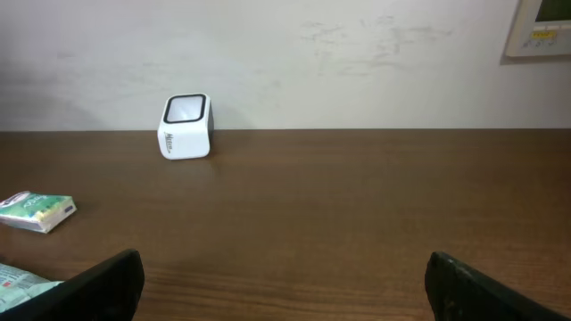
camera range to the teal packet: 14.3 inches
the teal packet lateral offset from jaws: left: 12.6 inches
